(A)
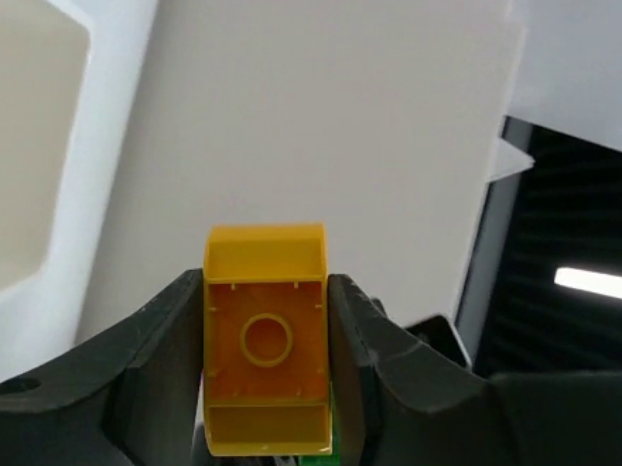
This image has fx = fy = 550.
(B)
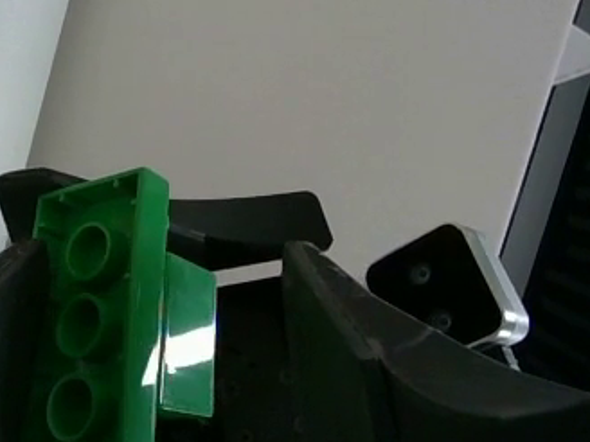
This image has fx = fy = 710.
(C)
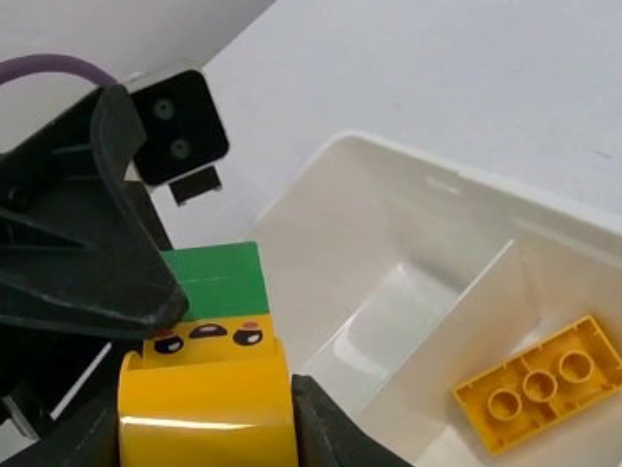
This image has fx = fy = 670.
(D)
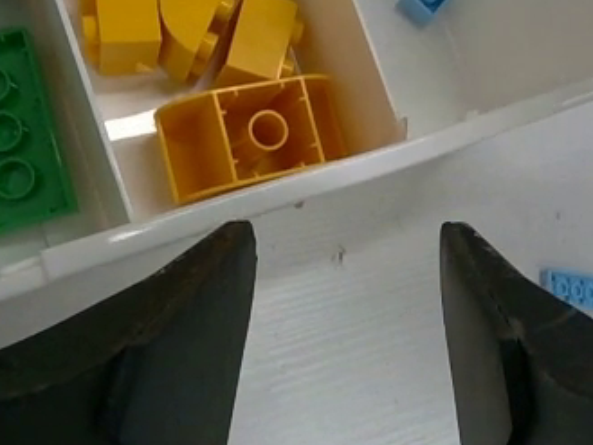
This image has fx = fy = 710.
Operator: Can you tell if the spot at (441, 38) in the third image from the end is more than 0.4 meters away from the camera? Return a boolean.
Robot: true
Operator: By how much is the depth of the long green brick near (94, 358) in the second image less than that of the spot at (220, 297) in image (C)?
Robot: 0.032 meters
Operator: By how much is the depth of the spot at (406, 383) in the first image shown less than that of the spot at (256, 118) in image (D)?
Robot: 0.155 meters
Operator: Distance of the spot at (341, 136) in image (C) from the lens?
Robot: around 0.339 meters
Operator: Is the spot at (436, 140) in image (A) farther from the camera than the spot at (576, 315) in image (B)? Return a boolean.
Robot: false
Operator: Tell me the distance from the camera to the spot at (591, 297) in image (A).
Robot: around 3.214 meters
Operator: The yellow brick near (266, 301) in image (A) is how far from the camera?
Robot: around 0.136 meters
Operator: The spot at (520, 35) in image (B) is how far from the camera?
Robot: around 0.811 meters
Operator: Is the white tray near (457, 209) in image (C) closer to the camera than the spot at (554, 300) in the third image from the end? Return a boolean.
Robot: true
